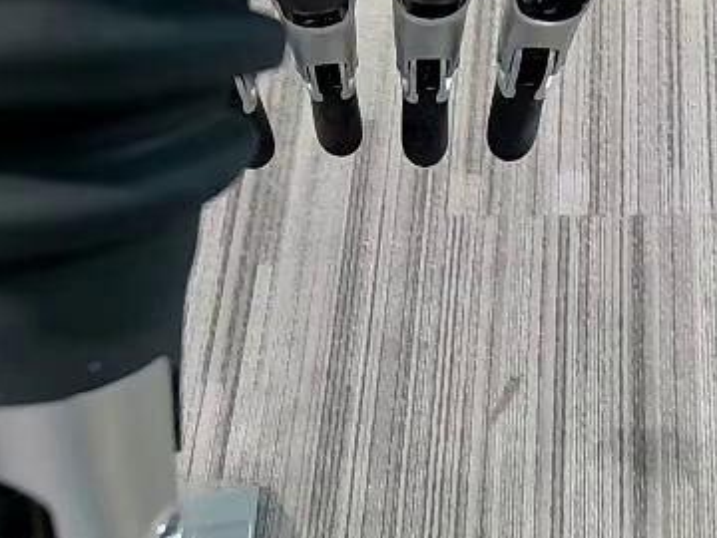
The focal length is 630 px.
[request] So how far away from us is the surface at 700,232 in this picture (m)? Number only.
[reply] 0.538
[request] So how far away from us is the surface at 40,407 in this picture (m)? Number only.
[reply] 0.086
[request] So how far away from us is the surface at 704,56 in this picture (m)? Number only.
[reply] 0.590
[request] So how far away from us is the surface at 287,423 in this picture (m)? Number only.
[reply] 0.598
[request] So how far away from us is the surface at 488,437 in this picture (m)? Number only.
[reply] 0.537
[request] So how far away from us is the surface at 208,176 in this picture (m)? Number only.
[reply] 0.074
